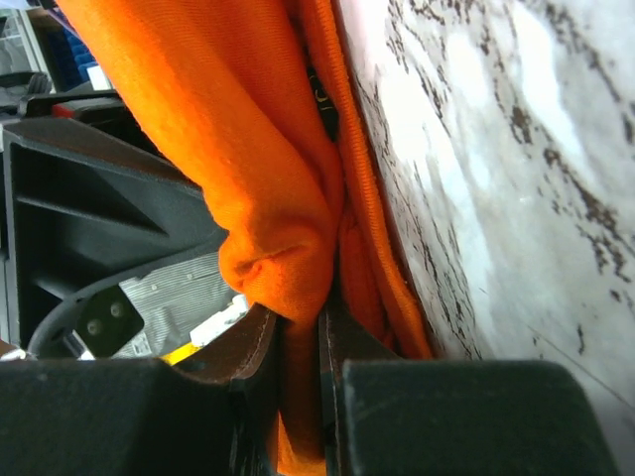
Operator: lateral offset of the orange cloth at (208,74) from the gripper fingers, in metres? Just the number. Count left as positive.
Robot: 0.021
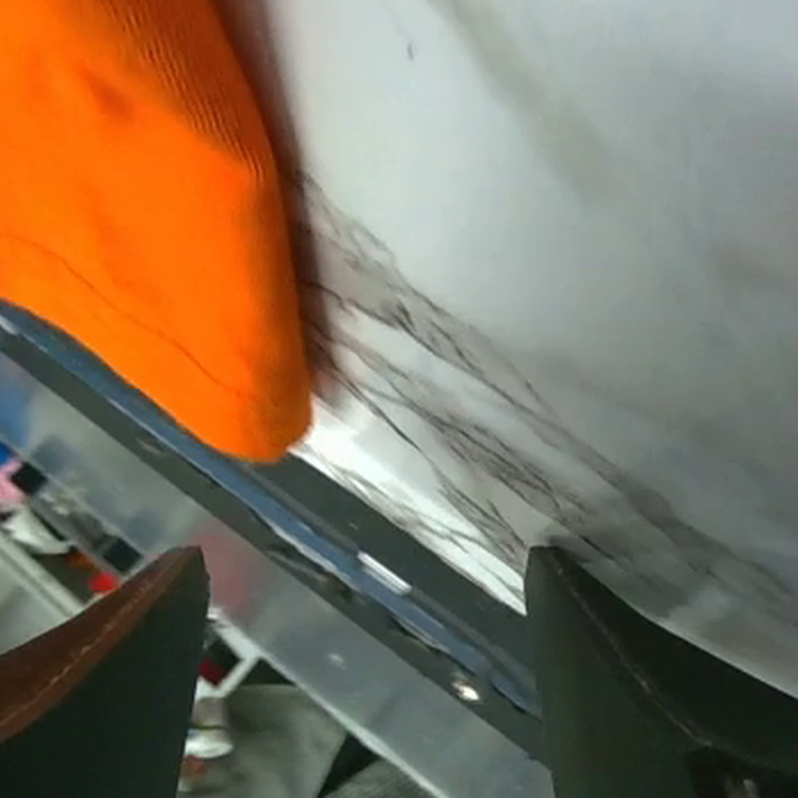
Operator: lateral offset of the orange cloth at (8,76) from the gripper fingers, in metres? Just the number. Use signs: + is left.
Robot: 0.047
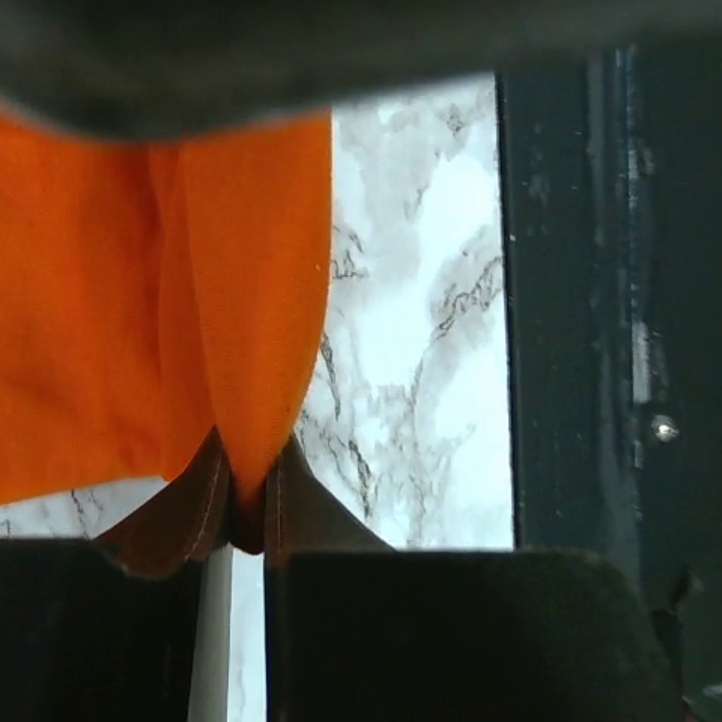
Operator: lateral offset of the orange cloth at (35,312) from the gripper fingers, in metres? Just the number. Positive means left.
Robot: 0.067
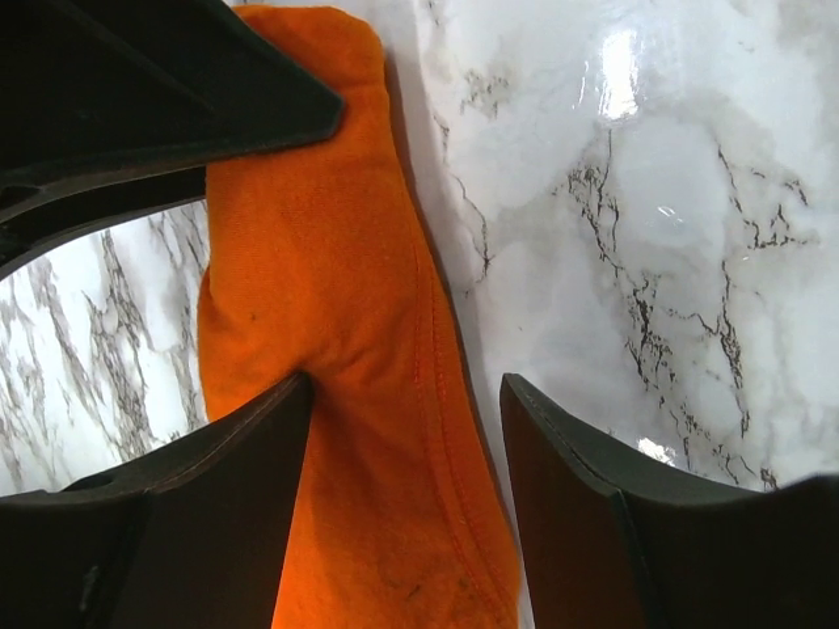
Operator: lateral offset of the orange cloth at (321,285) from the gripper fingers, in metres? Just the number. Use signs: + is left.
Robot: 0.021
